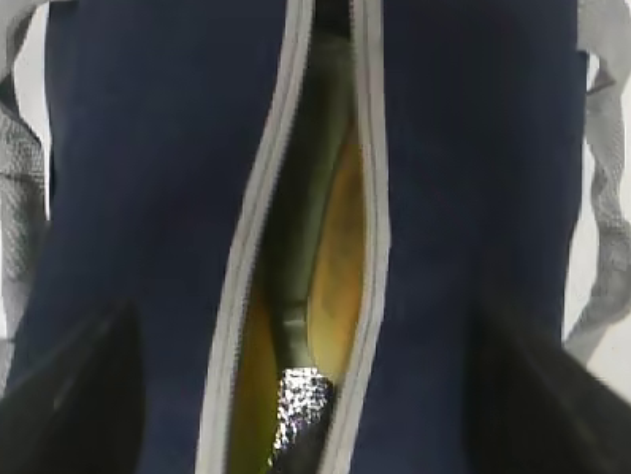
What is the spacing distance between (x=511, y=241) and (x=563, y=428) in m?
0.04

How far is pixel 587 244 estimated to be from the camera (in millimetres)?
392

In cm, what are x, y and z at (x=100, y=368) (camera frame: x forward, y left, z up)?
(9.7, 2.6, -1.6)

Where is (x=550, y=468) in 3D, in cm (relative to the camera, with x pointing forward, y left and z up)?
(8.8, -2.6, -2.5)

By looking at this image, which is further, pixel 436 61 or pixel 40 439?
pixel 436 61

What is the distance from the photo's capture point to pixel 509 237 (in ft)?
0.40

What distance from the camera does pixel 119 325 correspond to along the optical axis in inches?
4.19

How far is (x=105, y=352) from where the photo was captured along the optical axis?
0.10 m

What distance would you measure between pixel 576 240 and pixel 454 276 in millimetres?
296

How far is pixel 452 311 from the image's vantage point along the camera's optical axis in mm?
119

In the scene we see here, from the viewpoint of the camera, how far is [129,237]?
119 millimetres

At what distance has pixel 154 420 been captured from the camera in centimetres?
11.8

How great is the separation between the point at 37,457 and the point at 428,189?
65 mm

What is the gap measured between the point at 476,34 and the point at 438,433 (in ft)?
0.20

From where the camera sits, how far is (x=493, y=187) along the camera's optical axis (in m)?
0.12

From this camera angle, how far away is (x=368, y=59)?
112 millimetres

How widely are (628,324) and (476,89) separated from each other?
0.31 metres

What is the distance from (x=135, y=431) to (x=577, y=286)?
0.32m

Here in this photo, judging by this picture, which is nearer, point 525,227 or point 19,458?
point 19,458

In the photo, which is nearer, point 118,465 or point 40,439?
point 40,439

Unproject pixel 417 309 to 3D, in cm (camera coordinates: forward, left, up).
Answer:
(11.7, -1.5, -1.1)
